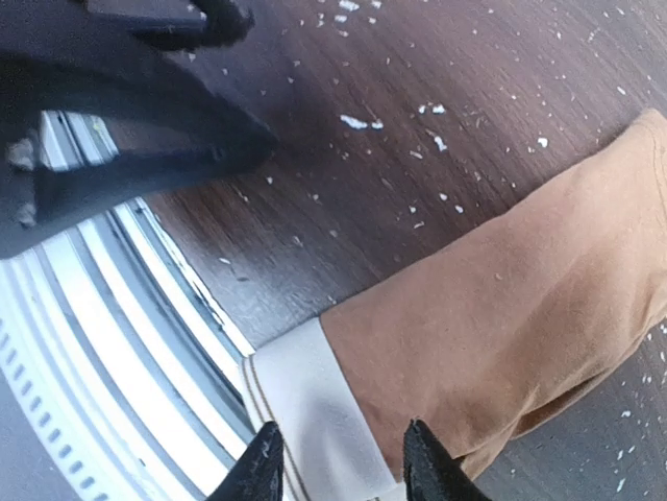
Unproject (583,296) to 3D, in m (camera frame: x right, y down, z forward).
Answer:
(0.091, 0.018, 0.109)

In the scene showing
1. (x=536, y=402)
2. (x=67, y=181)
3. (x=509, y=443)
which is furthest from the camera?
(x=509, y=443)

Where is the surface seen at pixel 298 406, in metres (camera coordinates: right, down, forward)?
(-0.013, 0.053, 0.109)

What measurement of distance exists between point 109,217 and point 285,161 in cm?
9.4

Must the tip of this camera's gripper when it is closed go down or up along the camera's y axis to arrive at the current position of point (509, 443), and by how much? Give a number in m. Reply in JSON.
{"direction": "down", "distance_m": 0.032}

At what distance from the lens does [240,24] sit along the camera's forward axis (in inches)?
4.26

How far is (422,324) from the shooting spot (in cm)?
11.4

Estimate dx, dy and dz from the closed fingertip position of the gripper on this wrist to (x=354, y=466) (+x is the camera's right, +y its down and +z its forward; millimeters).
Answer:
(4, 17, 9)

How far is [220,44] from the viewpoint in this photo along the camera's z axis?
0.114 meters

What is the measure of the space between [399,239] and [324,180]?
1.51 inches

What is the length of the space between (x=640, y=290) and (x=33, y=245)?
205 mm

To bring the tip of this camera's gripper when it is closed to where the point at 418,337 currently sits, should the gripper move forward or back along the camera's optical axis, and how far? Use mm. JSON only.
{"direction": "forward", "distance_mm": 21}

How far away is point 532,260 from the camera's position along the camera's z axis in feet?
0.375

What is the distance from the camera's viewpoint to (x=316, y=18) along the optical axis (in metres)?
0.148

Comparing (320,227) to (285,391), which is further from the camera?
(320,227)

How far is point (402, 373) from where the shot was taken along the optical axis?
11.1cm

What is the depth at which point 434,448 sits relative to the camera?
0.246 feet

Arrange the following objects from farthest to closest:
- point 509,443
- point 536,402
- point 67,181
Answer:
point 509,443, point 536,402, point 67,181

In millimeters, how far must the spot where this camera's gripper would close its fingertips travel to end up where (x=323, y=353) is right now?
31

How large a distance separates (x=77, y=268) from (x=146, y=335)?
0.054 metres

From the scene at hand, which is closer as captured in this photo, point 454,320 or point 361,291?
point 454,320

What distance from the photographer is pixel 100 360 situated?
143mm

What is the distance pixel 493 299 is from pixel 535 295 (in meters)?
0.017

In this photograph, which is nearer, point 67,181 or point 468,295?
point 67,181

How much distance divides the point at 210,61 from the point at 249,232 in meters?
0.090

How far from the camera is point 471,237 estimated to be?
12.3 centimetres

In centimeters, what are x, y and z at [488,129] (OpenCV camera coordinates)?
(6.5, -5.1, 13.8)
